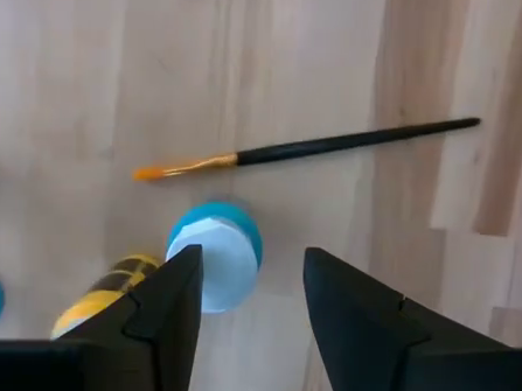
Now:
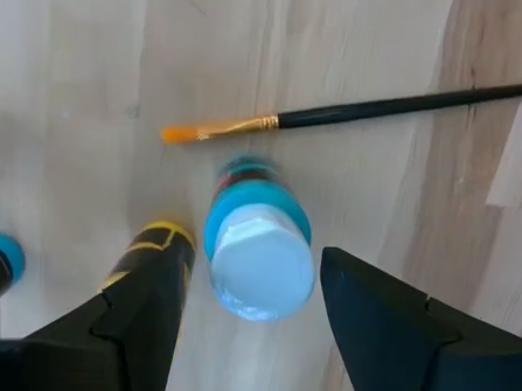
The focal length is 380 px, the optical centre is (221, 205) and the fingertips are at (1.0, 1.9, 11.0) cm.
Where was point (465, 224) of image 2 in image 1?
[413, 246]
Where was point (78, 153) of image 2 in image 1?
[58, 193]
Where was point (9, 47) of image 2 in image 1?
[0, 102]
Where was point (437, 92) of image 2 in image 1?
[374, 130]
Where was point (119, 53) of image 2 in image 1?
[96, 104]
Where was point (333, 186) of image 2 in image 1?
[291, 215]
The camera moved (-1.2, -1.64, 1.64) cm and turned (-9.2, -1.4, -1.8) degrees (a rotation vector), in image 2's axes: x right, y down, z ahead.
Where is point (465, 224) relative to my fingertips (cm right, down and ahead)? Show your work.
Same point in image 1: (413, 246)
Lens distortion: small
With the camera's turn undone = (413, 246) rotated by (9.2, 1.4, 1.8) degrees = (423, 191)
Parallax in x = 423 - 465 = -42 px
Pixels from centre = 423 - 221 = 202 px
Depth = (focal length * move right - pixels from centre * move ahead) / parallax = (380 * (-1.2) - 202 * 1.64) / (-42) = (-456 - 331.28) / (-42) = -787.28 / (-42) = 18.7 cm
Right of the camera ~ 12.2 cm
Down from the camera ~ 1.0 cm
From the fingertips = (right, down, depth) - fingertips = (12.2, 1.0, 18.7) - (1.0, 1.9, 11.0) = (11.2, -0.9, 7.7) cm
Between the fingers? no
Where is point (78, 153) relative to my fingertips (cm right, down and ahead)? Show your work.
Same point in image 1: (58, 193)
Lens distortion: small
With the camera's turn undone = (58, 193) rotated by (9.2, 1.4, 1.8) degrees = (67, 126)
Parallax in y = 126 - 153 = -27 px
Pixels from centre = 126 - 205 = -79 px
Depth = (focal length * move down - pixels from centre * move ahead) / parallax = (380 * (-1.64) - (-79) * 1.64) / (-27) = (-623.2 - (-129.56)) / (-27) = -493.64 / (-27) = 18.3 cm
Right of the camera = (x - centre x) * depth / focal length = (78 - 221) * 18.3 / 380 = -6.9 cm
Down from the camera = (y - centre y) * depth / focal length = (153 - 205) * 18.3 / 380 = -2.5 cm
From the fingertips = (right, down, depth) - fingertips = (-6.9, -2.5, 18.3) - (1.0, 1.9, 11.0) = (-7.9, -4.4, 7.3) cm
Between the fingers? no
